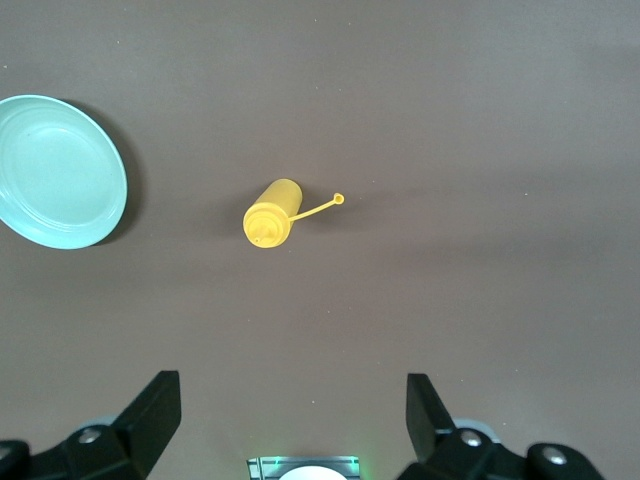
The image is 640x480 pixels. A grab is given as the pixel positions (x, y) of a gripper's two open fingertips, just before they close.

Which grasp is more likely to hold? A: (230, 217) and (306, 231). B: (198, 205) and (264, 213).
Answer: A

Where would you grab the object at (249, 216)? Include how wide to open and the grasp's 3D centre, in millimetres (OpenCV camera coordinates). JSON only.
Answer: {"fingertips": [[236, 213], [303, 219]], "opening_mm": 69, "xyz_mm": [-54, -26, 399]}

